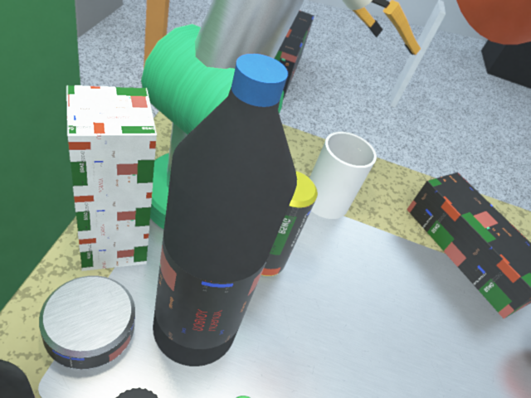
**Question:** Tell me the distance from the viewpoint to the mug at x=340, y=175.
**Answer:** About 56.8 centimetres from the camera.

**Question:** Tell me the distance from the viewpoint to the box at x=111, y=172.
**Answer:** Close to 38.8 centimetres.

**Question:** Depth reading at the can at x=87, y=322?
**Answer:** 40.8 centimetres or so.

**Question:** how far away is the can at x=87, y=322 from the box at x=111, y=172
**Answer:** Around 14.2 centimetres, point to point.

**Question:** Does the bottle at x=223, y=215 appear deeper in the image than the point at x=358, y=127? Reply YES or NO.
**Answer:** NO

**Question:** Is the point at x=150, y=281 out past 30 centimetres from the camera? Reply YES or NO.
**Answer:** YES

